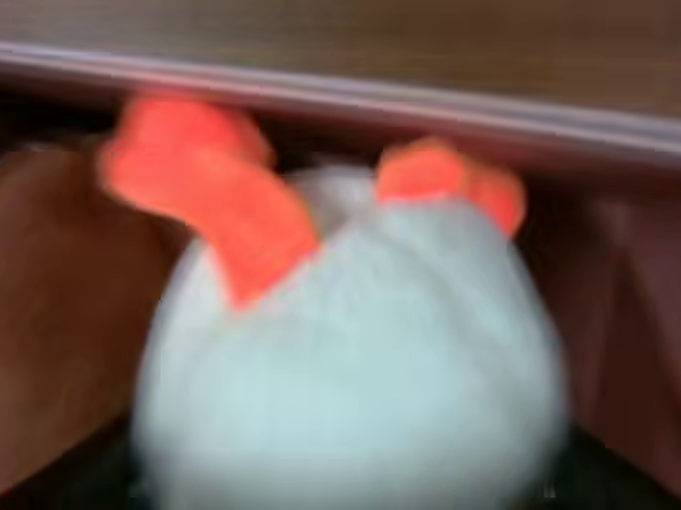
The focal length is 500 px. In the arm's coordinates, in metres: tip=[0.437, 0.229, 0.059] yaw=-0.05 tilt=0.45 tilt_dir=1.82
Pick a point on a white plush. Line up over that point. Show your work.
White plush: at (351, 357)
Going straight down, the gripper lands at: (352, 414)
Gap right in the image ~ 0.002 m
Gap up in the image ~ 0.016 m
Image right, in the arm's axes = (cos(yaw), sin(yaw)) = (cos(-0.05), sin(-0.05)) = (0.999, -0.050)
Image up, in the arm's axes = (-sin(yaw), cos(yaw)) = (0.050, 0.999)
Move = gap right * image right + gap up * image up = 0.002 * (0.999, -0.050) + 0.016 * (0.050, 0.999) = (0.003, 0.016) m
Target = tip + move = (0.437, 0.229) + (0.003, 0.016) = (0.440, 0.245) m
Distance to move = sqrt(0.003**2 + 0.016**2) = 0.016 m
Lined up already (within 0.02 m)? 0.016 < 0.02, so yes
